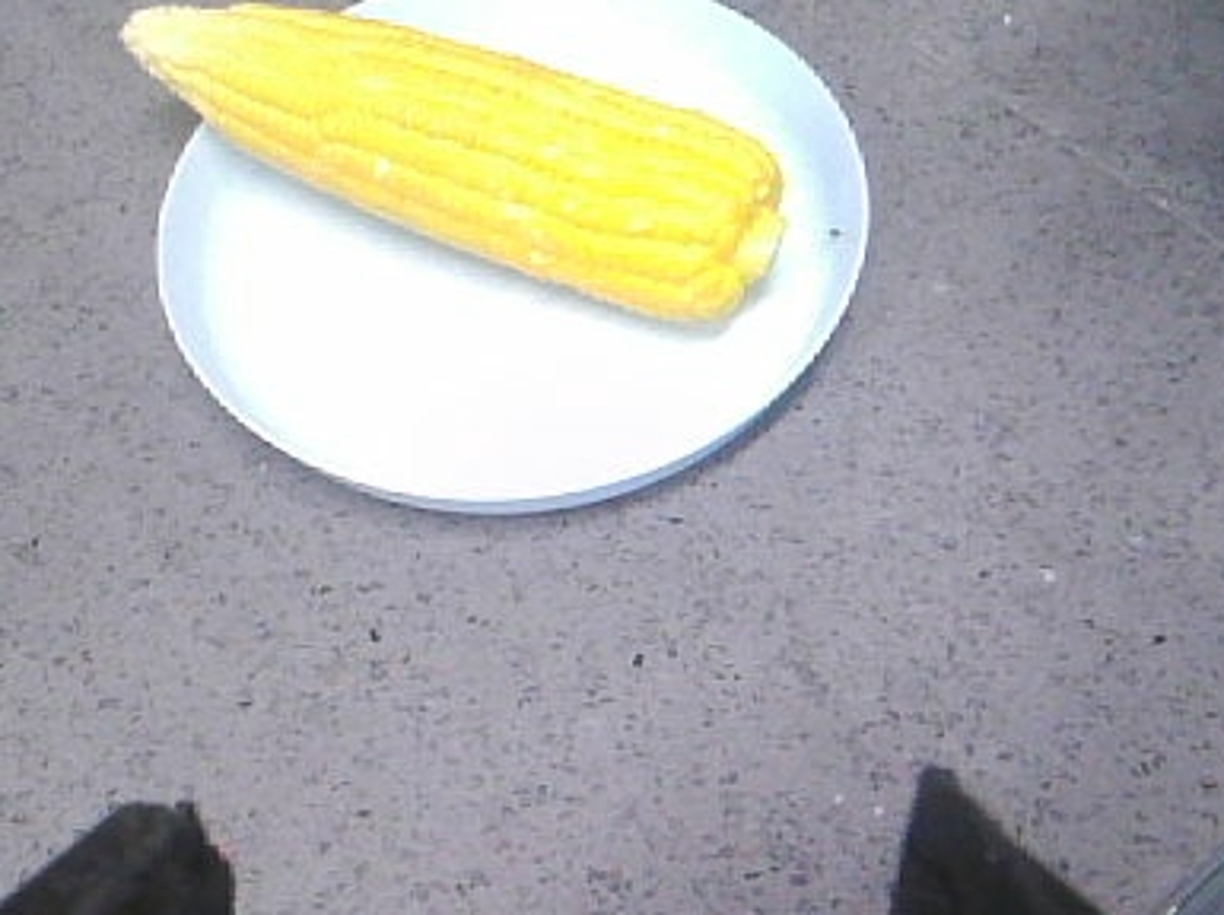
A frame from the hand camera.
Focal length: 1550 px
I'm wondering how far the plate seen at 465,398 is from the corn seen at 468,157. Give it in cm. 5.8 cm
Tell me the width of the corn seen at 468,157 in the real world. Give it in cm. 4.6 cm
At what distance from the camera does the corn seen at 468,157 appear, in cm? 37.8 cm
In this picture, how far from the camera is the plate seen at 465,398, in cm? 39.0 cm
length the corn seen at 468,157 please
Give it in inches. 7.3 in
